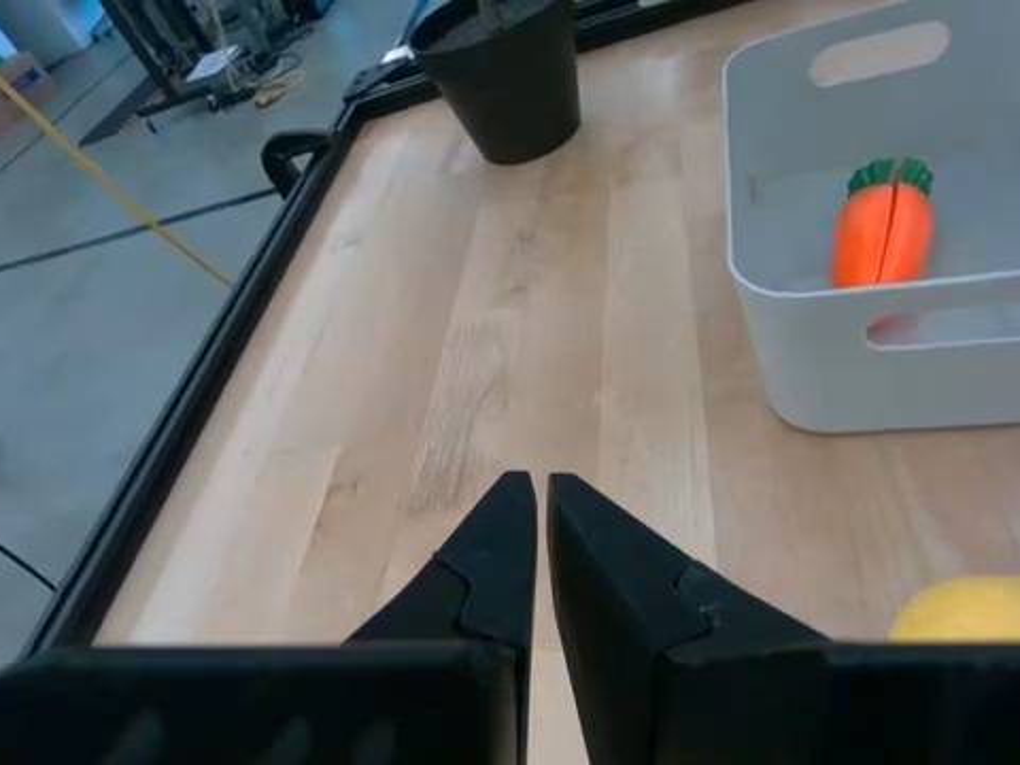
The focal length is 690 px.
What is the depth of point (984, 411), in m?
0.239
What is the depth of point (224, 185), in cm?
306.7
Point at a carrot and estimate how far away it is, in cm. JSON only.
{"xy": [885, 230], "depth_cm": 28.2}
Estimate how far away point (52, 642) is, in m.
0.326
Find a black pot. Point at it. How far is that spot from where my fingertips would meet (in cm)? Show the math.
Where the fingertips would meet: pixel (545, 509), depth ≈ 11.0 cm
Black pot: pixel (502, 73), depth ≈ 45.1 cm
Forward = object depth − fingertip depth = 45.1 − 11.0 = 34.1 cm
Right of the fingertips ≈ 0.4 cm
Down from the fingertips ≈ -22.7 cm
Distance = √(forward² + right² + down²) = √(34.1² + 0.4² + (-22.7)²) = 41.0 cm
